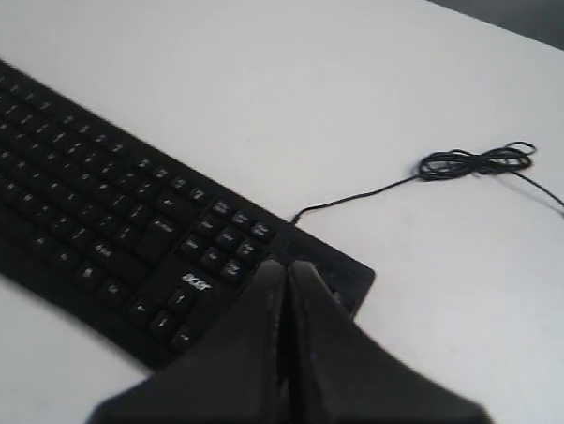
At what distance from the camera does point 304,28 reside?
0.554m

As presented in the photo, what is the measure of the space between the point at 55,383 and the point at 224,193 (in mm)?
183

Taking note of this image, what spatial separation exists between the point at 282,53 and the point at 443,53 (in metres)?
0.193

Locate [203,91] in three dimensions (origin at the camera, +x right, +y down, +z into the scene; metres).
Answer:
(-0.083, -0.128, 0.486)

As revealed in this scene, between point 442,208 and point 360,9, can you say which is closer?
point 442,208

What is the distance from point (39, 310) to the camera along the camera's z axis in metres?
0.350

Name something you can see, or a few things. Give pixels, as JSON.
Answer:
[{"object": "coiled cable", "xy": [477, 161]}]

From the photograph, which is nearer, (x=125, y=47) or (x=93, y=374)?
(x=93, y=374)

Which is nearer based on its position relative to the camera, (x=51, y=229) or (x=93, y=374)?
(x=93, y=374)

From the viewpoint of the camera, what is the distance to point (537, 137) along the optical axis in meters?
0.485

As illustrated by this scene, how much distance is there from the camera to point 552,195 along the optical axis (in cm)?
44.0

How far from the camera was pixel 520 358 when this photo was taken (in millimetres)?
360

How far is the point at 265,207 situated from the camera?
16.36 inches

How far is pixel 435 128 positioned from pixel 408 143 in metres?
0.039

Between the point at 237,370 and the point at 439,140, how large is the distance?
0.450 m

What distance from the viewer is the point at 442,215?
16.72 inches

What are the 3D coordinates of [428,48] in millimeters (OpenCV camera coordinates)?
(176, -197, 551)

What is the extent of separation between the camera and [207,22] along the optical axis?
21.53 inches
